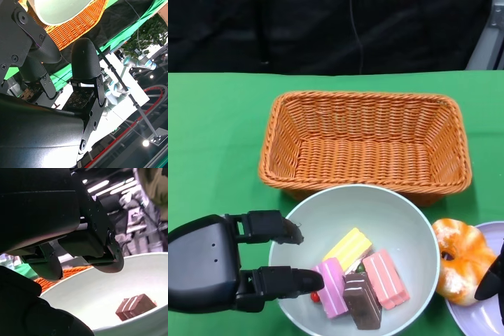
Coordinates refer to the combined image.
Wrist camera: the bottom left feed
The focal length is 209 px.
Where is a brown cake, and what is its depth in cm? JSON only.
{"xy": [135, 305], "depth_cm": 22.7}
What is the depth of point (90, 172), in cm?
569.6
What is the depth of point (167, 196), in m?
0.77
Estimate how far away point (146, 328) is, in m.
0.17
